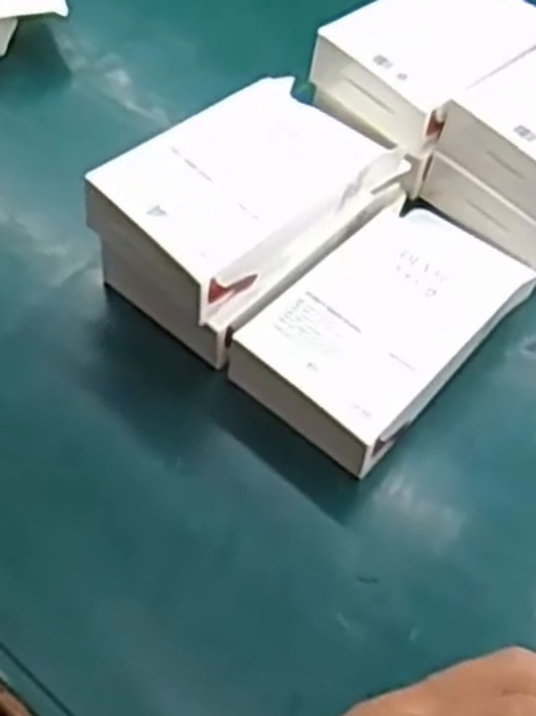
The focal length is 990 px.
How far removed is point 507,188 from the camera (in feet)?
1.975

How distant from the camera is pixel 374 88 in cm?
61.7

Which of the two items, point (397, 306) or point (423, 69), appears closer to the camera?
point (397, 306)

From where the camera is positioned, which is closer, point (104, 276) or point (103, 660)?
point (103, 660)

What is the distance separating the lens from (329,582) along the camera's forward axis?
1.646 feet

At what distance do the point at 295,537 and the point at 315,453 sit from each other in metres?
0.048

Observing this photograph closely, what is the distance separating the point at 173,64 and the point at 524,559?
43.4 cm

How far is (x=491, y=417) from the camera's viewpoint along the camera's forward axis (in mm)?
560

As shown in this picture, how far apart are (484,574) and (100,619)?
0.192 metres

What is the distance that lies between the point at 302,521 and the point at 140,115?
12.54 inches

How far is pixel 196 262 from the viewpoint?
508 millimetres

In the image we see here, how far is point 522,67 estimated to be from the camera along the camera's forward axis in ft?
2.005

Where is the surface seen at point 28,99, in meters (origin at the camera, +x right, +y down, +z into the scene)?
(-0.167, -0.180, 0.681)

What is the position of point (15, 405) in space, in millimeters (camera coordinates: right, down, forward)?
(-139, 26, 552)

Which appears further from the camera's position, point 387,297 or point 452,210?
point 452,210

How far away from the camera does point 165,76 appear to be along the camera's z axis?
71.3 cm

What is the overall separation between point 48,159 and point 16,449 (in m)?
0.209

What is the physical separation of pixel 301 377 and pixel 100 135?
10.00 inches

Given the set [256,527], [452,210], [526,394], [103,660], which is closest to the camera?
[103,660]

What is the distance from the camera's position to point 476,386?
1.870 ft

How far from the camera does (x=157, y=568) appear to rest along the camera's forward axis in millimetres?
501

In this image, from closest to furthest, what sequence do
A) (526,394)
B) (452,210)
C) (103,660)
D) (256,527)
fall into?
(103,660)
(256,527)
(526,394)
(452,210)

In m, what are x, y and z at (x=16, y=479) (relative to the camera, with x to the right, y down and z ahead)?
(-0.132, 0.064, 0.530)
